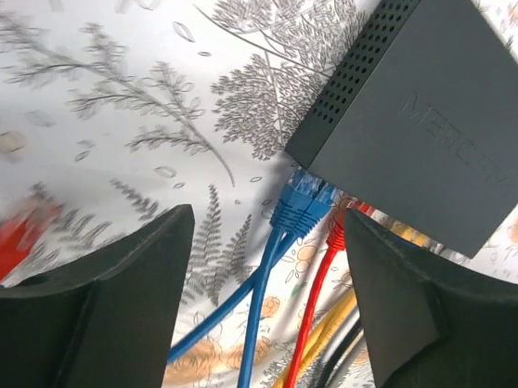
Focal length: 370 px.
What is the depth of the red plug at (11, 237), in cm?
14.8
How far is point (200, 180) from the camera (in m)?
0.169
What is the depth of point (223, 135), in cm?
16.4
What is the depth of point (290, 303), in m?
0.230
